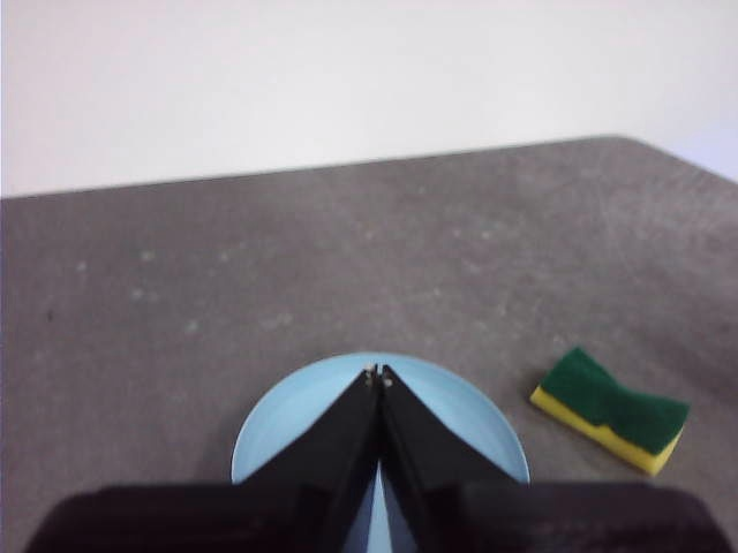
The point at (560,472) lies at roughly 0.403 m from the camera.
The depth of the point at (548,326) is 0.555 m.
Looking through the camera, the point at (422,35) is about 0.798 m away.
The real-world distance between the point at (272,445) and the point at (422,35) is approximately 0.657 m.
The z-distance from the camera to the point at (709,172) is 1.013 m.
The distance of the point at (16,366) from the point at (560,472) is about 0.449 m.
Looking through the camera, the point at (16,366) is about 0.439 m away.
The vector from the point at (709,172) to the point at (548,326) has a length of 0.697 m.
